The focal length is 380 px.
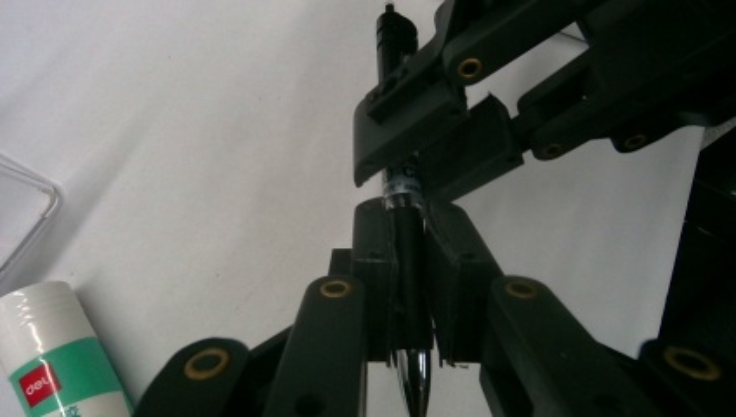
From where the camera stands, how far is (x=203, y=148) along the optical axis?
0.568 ft

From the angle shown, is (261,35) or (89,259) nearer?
(89,259)

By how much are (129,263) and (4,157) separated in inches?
3.08

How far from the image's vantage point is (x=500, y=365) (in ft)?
0.220

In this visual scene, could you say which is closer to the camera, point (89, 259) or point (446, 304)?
point (446, 304)

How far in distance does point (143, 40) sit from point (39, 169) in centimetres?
7.7

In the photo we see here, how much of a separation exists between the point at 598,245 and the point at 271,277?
0.145 m

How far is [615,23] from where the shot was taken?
0.102 metres

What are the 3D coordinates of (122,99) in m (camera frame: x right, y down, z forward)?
(-0.117, -0.052, 0.178)

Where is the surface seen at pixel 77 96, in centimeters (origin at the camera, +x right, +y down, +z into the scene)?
(-13.8, -5.3, 17.7)

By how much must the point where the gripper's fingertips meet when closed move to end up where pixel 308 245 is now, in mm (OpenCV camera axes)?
(-36, 9, 50)

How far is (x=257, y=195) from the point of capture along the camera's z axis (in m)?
0.169

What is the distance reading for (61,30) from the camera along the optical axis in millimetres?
186

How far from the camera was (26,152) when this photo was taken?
169 millimetres

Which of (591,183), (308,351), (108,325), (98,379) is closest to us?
(308,351)

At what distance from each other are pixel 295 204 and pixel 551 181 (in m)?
0.118

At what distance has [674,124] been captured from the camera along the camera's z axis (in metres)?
0.104

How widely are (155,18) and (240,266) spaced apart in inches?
5.38

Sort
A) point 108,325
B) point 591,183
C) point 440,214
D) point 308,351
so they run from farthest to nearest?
point 591,183 → point 108,325 → point 440,214 → point 308,351

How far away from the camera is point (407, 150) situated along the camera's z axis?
94 mm

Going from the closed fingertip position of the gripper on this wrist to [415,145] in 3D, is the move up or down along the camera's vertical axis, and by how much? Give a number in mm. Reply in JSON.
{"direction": "up", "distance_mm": 23}

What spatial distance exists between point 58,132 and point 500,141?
193 mm

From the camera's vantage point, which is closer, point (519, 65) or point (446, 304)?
point (446, 304)

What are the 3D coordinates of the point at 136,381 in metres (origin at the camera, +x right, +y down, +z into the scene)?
(-0.092, 0.068, 0.147)

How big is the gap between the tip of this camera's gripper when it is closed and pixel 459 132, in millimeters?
36

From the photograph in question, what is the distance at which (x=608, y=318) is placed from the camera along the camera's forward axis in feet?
0.526

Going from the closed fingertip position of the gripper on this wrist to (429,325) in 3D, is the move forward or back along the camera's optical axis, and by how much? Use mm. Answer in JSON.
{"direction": "back", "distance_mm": 31}
